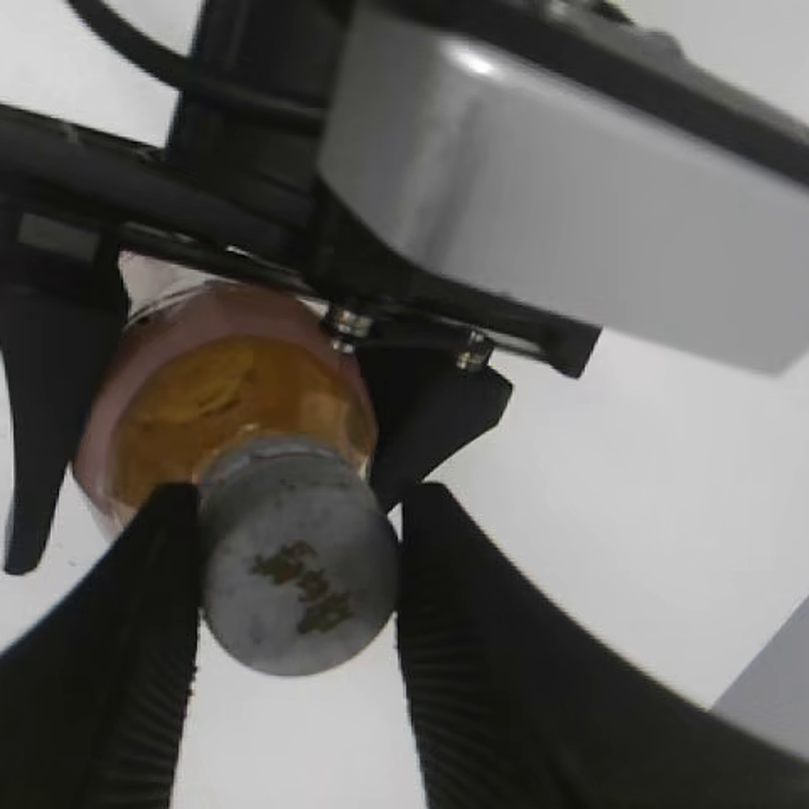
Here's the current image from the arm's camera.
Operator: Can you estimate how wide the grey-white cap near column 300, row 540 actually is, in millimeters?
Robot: 25 mm
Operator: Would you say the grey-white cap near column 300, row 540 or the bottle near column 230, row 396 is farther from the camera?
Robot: the bottle
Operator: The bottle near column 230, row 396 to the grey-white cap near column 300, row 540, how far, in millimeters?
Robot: 43 mm
